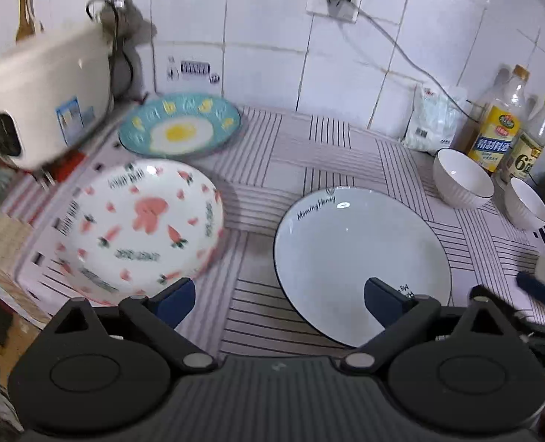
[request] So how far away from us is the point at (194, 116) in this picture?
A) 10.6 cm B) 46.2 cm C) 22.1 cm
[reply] B)
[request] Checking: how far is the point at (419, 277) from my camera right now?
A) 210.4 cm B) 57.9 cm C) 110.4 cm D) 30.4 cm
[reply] D)
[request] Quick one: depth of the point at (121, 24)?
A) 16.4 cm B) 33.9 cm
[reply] B)
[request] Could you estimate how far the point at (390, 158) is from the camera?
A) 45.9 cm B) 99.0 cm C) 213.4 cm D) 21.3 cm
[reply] A)
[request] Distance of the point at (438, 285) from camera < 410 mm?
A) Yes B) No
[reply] A)
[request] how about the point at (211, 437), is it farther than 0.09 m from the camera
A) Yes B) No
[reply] B)
